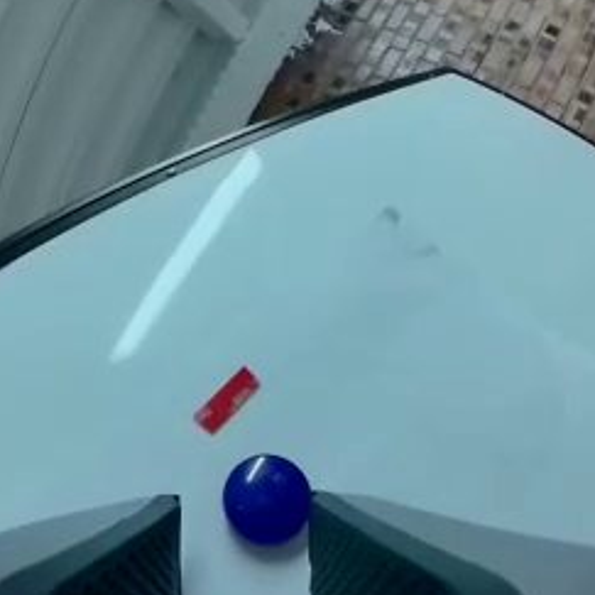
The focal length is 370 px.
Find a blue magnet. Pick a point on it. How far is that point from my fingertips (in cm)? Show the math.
Where the fingertips would meet: pixel (274, 483), depth: about 11.0 cm
Blue magnet: pixel (268, 500), depth: about 10.2 cm
Forward = object depth - fingertip depth = 10.2 - 11.0 = -0.8 cm
Right of the fingertips: about -0.2 cm
Down from the fingertips: about 0.2 cm
Straight-line distance = sqrt(forward^2 + right^2 + down^2) = sqrt((-0.8)^2 + (-0.2)^2 + 0.2^2) = 0.8 cm
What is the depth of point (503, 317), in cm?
16.2
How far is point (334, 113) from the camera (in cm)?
29.2
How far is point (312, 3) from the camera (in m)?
1.143
